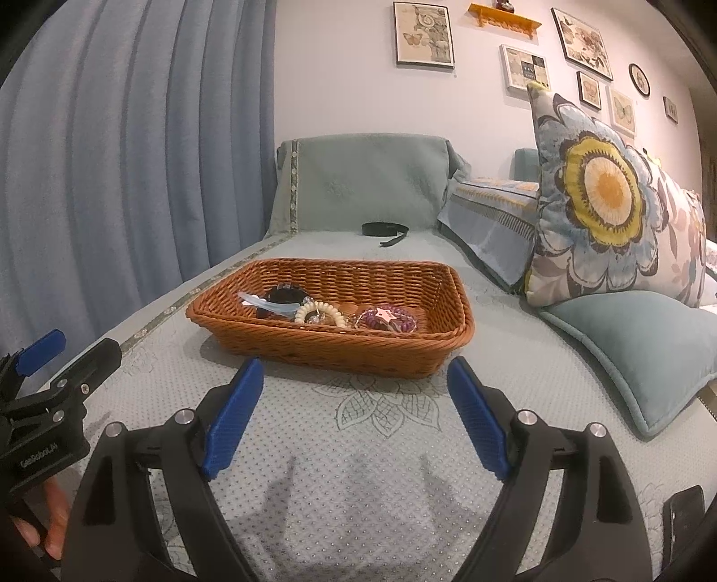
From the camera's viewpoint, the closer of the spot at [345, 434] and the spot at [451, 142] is the spot at [345, 434].
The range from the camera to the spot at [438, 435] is 0.184 m.
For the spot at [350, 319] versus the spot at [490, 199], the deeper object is the spot at [490, 199].
